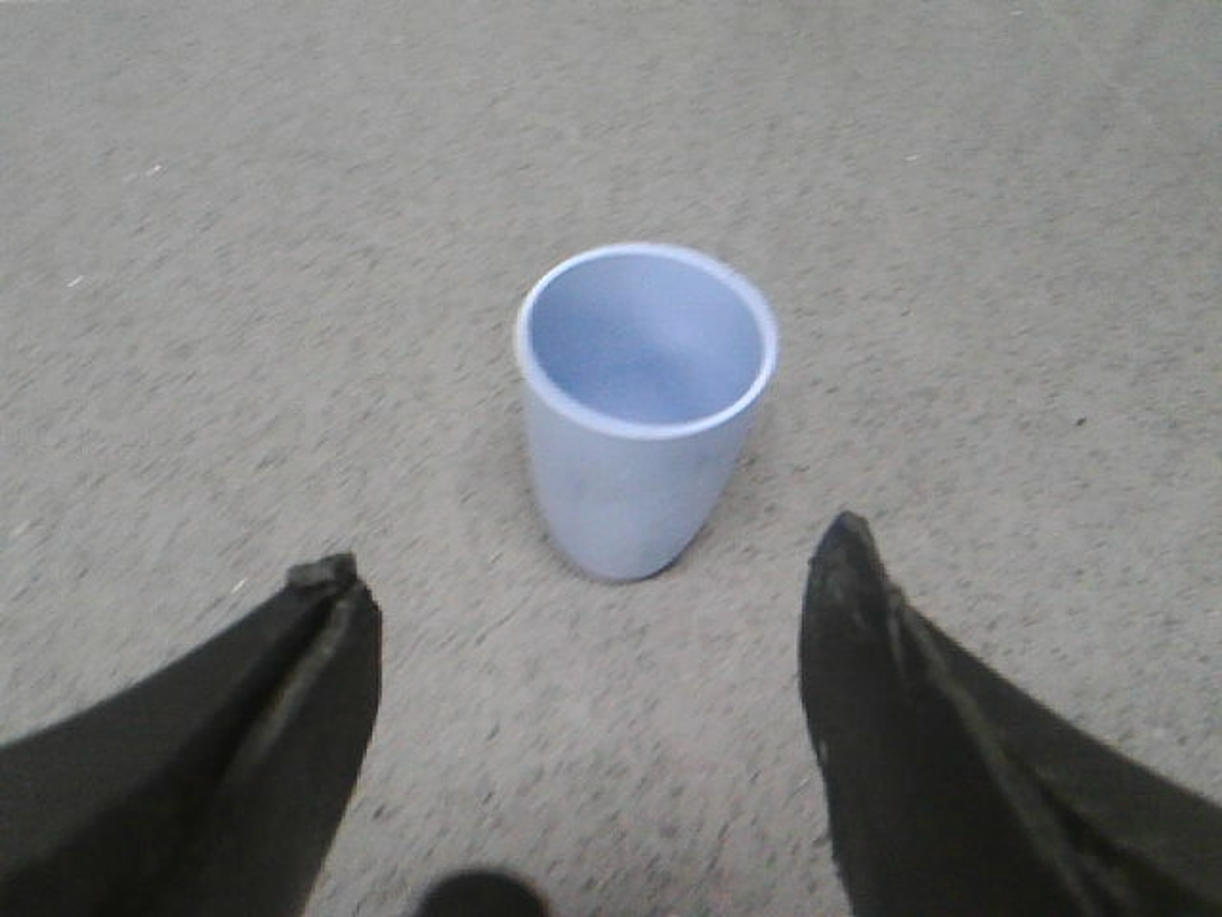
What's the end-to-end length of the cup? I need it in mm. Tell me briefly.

In the real world, the longest dimension of the cup is about 112 mm.

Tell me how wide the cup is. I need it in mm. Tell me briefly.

The span of the cup from edge to edge is 73 mm.

